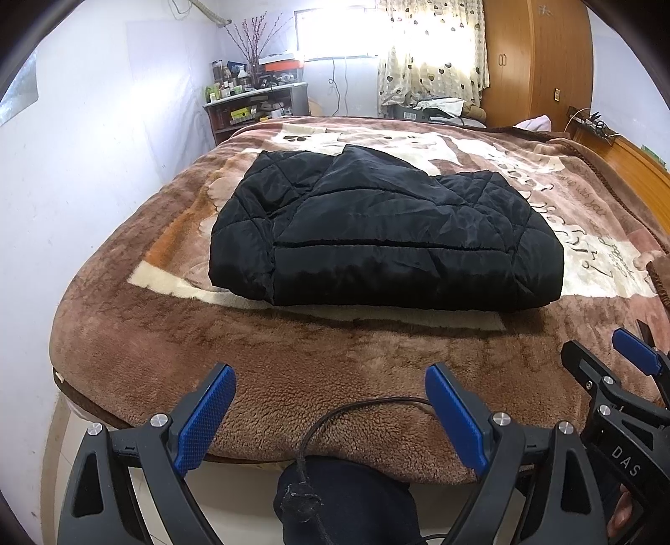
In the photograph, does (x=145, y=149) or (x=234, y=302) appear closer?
(x=234, y=302)

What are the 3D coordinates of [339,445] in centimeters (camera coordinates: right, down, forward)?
(0.7, 14.0, 20.7)

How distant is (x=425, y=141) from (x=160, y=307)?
3.365 ft

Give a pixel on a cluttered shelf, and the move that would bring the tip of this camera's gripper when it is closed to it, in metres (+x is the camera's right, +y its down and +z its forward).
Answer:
(256, 105), offset (-0.583, -1.478, 1.402)

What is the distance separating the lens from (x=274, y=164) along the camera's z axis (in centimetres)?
33.8

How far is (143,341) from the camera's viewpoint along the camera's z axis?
25.9 centimetres

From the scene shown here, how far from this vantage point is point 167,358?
250 mm

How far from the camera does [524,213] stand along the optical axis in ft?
0.90

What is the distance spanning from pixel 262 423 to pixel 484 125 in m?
2.23

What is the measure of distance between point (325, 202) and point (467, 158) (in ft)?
2.49

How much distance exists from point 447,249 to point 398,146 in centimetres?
71.8

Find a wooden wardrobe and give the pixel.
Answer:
(540, 59)

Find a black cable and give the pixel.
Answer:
(331,412)

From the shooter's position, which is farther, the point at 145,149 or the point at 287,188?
the point at 145,149

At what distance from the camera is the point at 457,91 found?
1421mm

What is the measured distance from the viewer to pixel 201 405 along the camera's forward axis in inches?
3.03

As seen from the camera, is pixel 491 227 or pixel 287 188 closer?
pixel 491 227

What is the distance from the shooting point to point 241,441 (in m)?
0.20

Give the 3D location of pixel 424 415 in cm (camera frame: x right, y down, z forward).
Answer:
(9.3, 12.3, 22.7)

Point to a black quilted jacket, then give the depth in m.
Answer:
[385,235], 0.259 m

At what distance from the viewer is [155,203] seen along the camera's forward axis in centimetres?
50.8
